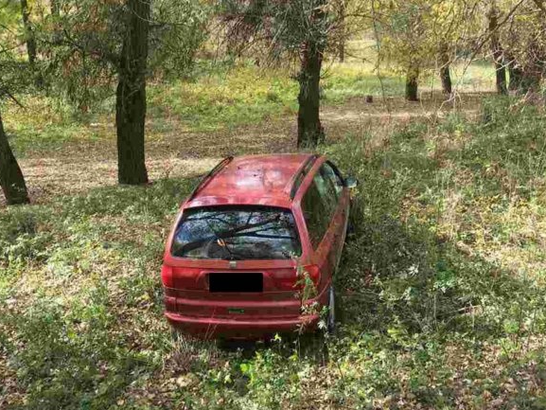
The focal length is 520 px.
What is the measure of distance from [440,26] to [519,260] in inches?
157

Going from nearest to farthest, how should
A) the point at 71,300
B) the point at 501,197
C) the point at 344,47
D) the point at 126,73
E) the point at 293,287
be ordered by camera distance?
the point at 293,287
the point at 71,300
the point at 501,197
the point at 126,73
the point at 344,47

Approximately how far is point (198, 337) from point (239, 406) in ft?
3.49

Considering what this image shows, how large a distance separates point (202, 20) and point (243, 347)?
9.04m

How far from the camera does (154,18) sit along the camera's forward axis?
12.0 metres

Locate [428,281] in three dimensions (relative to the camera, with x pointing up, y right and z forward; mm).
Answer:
(-856, 1733, 5789)

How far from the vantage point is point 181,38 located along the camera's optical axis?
40.0 feet

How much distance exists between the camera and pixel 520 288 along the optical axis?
536 centimetres

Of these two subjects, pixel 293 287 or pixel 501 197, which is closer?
pixel 293 287

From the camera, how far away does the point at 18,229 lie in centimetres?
856

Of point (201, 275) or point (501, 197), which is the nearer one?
point (201, 275)

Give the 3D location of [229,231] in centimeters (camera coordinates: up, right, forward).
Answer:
(-25, -41, 499)

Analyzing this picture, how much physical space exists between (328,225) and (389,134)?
23.8 feet

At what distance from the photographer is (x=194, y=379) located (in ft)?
15.9

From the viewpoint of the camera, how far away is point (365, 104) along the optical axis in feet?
86.3

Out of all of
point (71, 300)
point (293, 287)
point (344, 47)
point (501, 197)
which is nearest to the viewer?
point (293, 287)

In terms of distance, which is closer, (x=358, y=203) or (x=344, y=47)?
(x=358, y=203)

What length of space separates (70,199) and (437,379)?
8240 mm

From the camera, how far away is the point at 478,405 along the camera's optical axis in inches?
152

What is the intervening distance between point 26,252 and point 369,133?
315 inches

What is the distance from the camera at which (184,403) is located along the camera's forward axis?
14.8ft

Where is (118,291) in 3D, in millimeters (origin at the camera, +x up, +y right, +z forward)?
(-1038, -1856, 6375)

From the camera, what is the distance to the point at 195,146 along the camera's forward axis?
62.1 feet
